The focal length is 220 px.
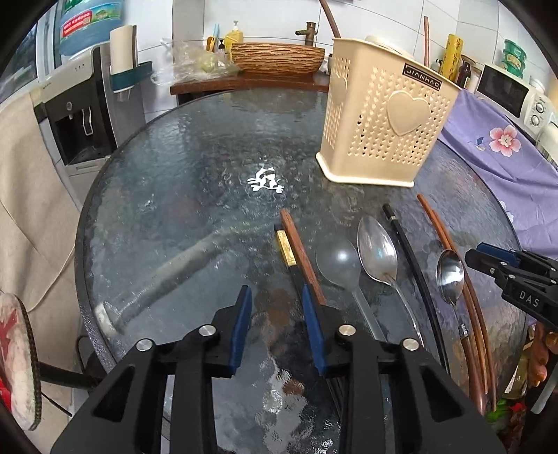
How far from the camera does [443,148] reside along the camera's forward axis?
413 mm

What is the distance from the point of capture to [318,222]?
0.628 ft

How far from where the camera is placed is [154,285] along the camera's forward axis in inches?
5.49

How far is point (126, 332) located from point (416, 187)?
1.190 feet

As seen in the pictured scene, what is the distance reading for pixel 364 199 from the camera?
219 millimetres

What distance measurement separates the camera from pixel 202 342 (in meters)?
0.070

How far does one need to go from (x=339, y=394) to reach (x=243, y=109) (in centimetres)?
46.1

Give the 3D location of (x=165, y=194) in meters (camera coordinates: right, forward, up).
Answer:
(-0.120, 0.201, 0.043)

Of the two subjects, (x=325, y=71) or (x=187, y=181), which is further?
(x=325, y=71)

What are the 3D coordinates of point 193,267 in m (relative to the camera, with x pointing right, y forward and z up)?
(-0.065, 0.153, -0.025)

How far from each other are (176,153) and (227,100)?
261 mm

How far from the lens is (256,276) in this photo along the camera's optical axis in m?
0.154

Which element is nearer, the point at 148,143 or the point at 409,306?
the point at 409,306

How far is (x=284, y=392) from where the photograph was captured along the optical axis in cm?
10.4

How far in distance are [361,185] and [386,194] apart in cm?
3.3

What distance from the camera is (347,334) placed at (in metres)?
0.074

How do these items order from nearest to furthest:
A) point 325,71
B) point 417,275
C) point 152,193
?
1. point 417,275
2. point 152,193
3. point 325,71
